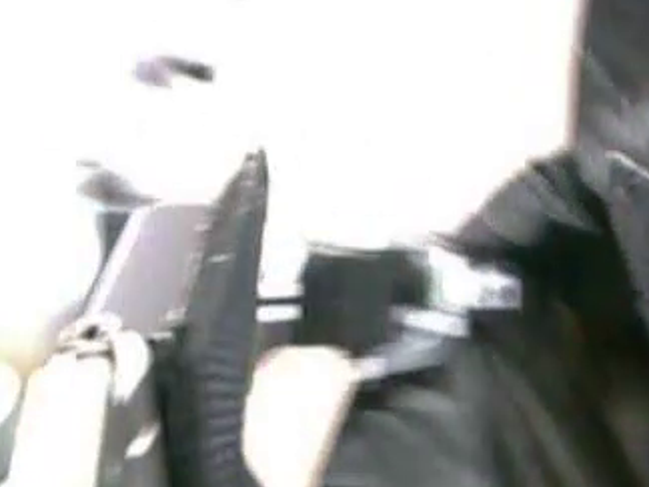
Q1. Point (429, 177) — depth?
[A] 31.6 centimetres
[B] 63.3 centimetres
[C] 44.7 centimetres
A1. B

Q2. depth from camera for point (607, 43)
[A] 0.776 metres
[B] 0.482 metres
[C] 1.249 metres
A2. B

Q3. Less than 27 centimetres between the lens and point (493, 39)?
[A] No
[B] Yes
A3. A

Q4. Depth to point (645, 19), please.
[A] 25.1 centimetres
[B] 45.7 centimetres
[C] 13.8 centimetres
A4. B

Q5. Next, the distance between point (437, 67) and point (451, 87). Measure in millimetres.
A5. 22 millimetres.

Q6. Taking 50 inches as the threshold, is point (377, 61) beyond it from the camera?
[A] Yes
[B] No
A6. B

